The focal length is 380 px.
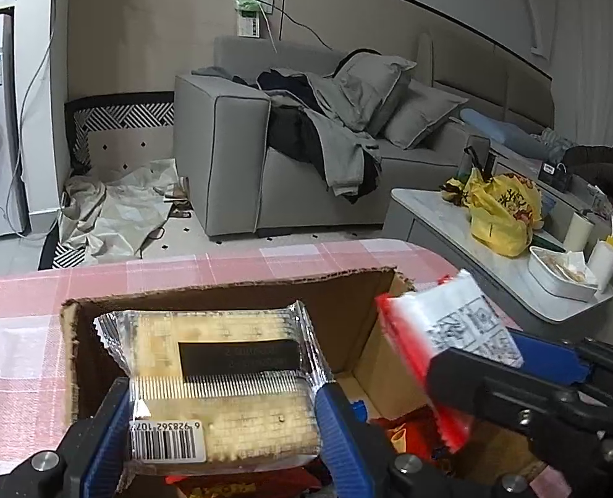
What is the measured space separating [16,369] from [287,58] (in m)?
2.719

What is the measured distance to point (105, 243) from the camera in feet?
5.117

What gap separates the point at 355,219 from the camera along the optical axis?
2.069 meters

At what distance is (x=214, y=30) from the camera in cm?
230.4

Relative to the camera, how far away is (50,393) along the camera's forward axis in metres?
0.296

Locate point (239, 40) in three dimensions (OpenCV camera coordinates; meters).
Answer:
(-0.393, -1.463, 2.345)

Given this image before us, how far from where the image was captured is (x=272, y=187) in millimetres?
1661

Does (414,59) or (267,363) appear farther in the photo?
(414,59)

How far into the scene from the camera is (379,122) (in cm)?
253.2

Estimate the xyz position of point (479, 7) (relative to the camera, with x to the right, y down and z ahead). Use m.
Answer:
(1.970, -2.557, 3.126)

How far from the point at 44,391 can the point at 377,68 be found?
272.3 centimetres

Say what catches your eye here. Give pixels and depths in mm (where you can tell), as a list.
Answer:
- clear-wrapped cracker packet [220,384]
- low side table [502,277]: 1076 mm
- grey sofa [287,190]: 1710 mm

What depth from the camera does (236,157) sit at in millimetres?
1491

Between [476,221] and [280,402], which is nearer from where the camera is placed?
[280,402]

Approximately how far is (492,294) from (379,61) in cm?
203.7

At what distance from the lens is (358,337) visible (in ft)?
1.184

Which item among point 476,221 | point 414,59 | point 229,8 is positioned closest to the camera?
point 476,221

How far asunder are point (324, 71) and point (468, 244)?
6.608 ft
